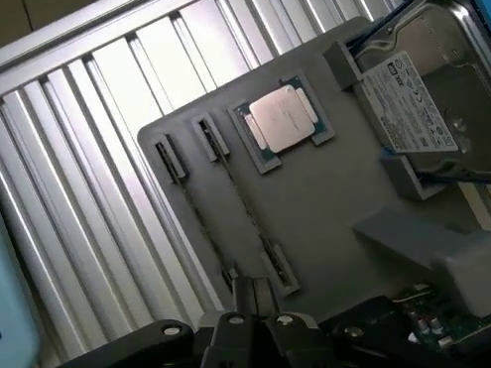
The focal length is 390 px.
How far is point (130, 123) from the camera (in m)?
0.315
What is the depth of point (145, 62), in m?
0.321
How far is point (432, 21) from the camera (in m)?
0.180
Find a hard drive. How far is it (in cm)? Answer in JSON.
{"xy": [443, 102], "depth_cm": 20.0}
